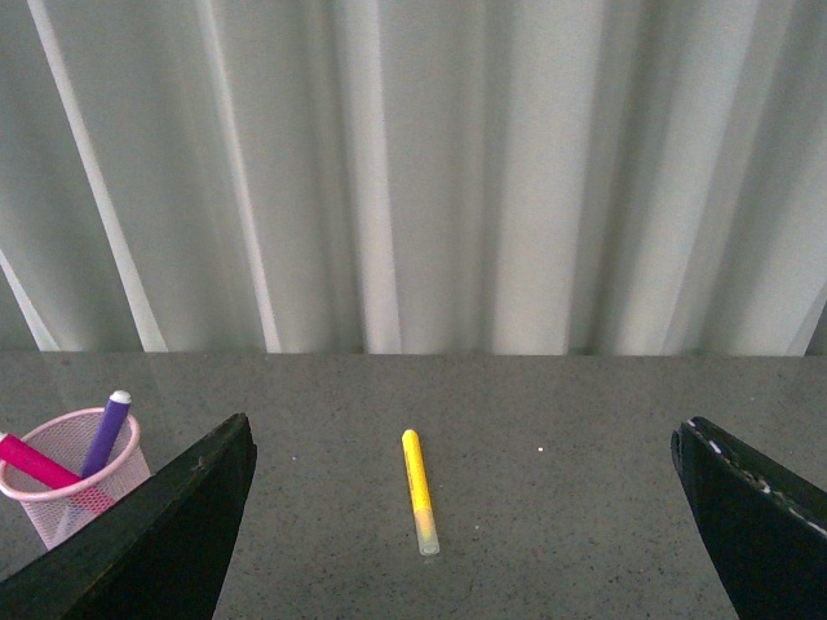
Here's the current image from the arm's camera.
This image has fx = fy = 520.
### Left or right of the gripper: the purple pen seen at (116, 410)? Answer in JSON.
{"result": "left"}

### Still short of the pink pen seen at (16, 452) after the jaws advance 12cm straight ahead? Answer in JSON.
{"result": true}

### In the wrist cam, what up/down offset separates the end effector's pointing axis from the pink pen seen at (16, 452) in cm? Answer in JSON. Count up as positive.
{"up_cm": -18.2}

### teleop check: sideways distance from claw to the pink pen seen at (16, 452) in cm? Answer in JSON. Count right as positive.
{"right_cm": -27.7}

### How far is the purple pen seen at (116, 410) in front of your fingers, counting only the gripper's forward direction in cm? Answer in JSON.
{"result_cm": 21.8}

